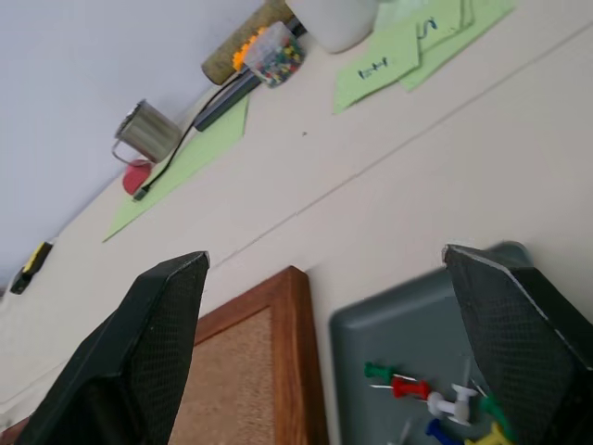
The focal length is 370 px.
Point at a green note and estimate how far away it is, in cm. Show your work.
Pixel: (392, 55)
Endpoints: (335, 84), (417, 38)
Span in the image = sqrt((417 - 335)**2 + (84 - 38)**2) = 94 px
Physical span ~ 7.7 cm
Distance = focal length * physical span / span in the image = 370 * 7.7 / 94 = 30.3 cm
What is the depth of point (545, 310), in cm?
6.3
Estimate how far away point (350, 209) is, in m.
0.231
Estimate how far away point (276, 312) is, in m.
0.202
